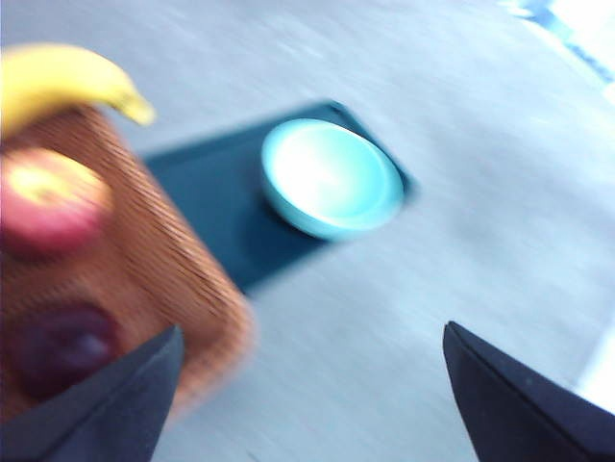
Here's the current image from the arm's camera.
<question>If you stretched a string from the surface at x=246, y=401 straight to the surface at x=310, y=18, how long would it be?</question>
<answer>535 millimeters.</answer>
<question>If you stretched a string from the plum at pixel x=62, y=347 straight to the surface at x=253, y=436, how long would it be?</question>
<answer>142 millimeters.</answer>
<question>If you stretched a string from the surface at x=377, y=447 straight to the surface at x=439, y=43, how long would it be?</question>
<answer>634 millimeters.</answer>
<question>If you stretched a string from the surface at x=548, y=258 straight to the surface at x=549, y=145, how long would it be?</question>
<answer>228 millimeters.</answer>
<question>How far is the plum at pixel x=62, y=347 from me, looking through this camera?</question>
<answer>237 millimeters.</answer>
